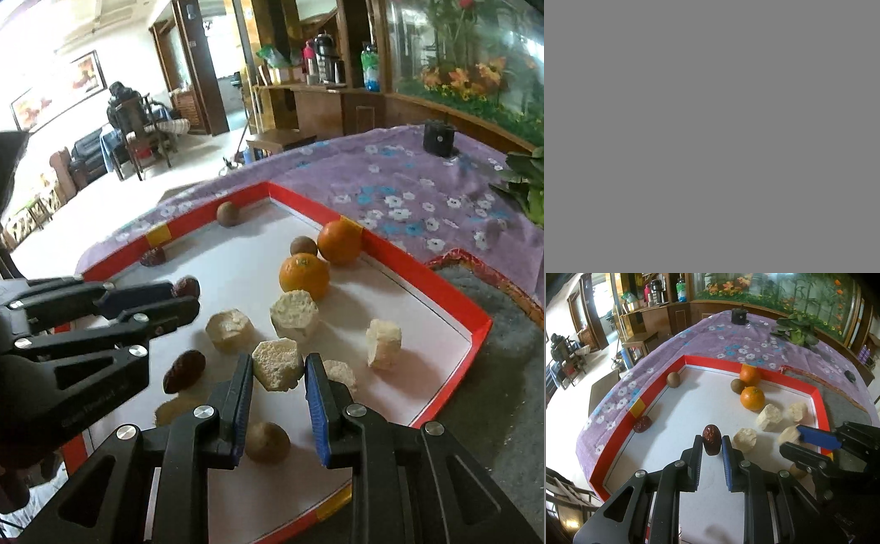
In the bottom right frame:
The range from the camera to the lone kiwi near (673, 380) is 19.3cm.
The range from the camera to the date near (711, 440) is 11.7cm.
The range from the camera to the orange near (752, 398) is 15.6cm.
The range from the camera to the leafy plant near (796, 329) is 29.2cm.
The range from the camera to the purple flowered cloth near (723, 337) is 33.1cm.
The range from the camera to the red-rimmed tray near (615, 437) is 12.6cm.
